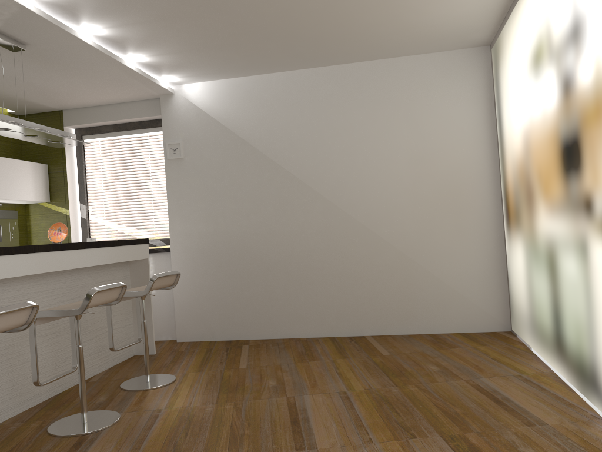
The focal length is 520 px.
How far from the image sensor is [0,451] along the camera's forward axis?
114 inches

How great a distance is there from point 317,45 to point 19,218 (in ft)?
12.8

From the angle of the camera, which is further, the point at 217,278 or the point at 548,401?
the point at 217,278

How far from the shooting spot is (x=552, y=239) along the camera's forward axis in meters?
3.39

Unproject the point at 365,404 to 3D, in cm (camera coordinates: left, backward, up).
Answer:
(-40, -325, -111)

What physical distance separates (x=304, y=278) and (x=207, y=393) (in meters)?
1.92

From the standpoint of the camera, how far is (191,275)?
5580 mm

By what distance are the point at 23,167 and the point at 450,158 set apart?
4.46 metres

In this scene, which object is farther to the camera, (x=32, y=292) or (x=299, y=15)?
(x=299, y=15)

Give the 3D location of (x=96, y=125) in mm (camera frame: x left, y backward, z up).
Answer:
(2365, -6036, 1161)

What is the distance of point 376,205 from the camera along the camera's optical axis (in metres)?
5.22

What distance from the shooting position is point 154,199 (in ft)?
19.6

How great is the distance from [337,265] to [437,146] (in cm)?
154

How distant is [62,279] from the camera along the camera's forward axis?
4099 mm

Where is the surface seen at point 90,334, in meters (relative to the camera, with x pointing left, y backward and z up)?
(1.78, -4.42, -0.92)

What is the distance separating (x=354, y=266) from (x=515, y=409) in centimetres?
247

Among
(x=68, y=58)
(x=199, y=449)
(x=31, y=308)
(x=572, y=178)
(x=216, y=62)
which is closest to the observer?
(x=31, y=308)

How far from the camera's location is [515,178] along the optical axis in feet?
14.0

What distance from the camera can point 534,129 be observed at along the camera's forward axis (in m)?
3.61

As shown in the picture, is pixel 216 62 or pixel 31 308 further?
pixel 216 62

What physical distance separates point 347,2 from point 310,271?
2.61 m

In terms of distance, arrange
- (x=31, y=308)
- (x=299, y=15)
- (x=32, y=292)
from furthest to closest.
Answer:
(x=299, y=15) → (x=32, y=292) → (x=31, y=308)

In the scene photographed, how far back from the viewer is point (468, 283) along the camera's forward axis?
16.6 feet
